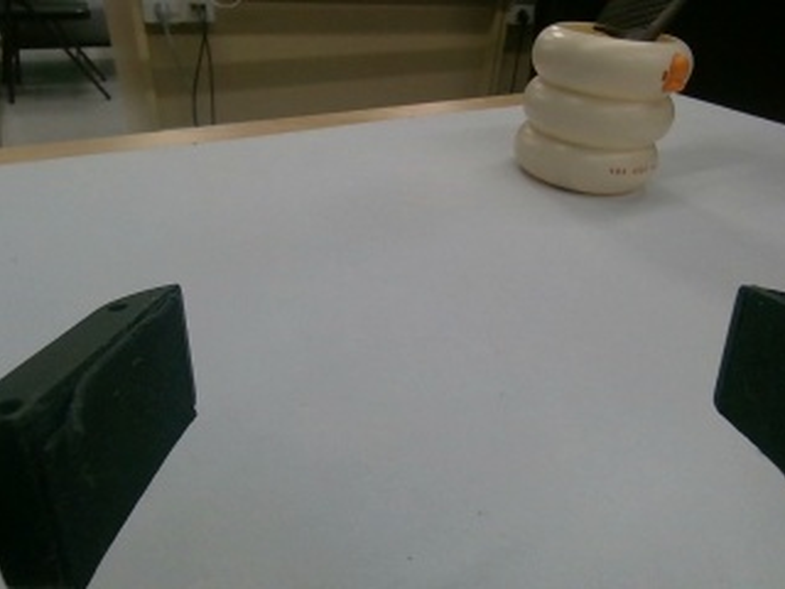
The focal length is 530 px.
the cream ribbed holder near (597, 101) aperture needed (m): 0.097
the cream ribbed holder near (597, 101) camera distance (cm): 34.1
